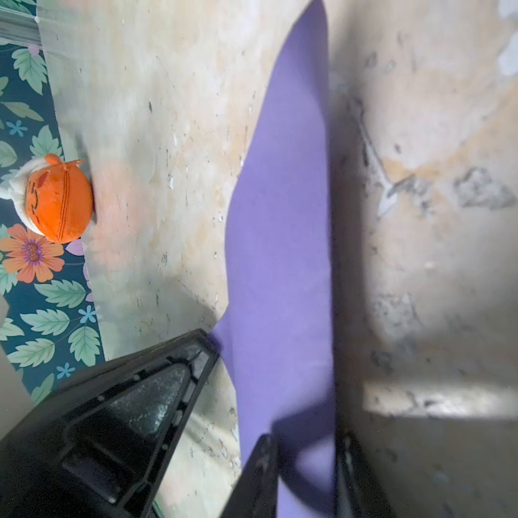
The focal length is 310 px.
lateral gap to the orange plush toy:
left: 27.1 centimetres
end effector to the orange plush toy axial:
27.8 centimetres
